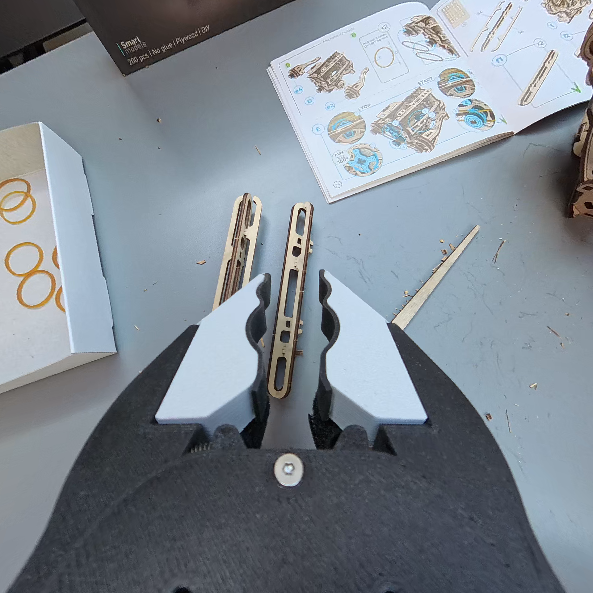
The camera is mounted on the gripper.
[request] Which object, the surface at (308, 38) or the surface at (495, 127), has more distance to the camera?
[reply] The surface at (308, 38)
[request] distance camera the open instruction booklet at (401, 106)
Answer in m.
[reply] ~0.193 m
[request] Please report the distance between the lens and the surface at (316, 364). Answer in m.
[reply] ~0.162 m
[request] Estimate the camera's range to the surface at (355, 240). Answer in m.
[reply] ~0.179 m
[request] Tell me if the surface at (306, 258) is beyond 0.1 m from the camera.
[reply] Yes
